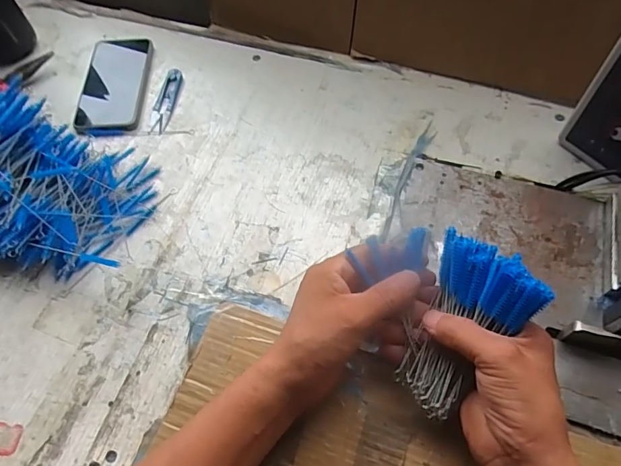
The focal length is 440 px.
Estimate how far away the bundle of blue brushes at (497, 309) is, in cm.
32.9
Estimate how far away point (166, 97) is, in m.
0.549
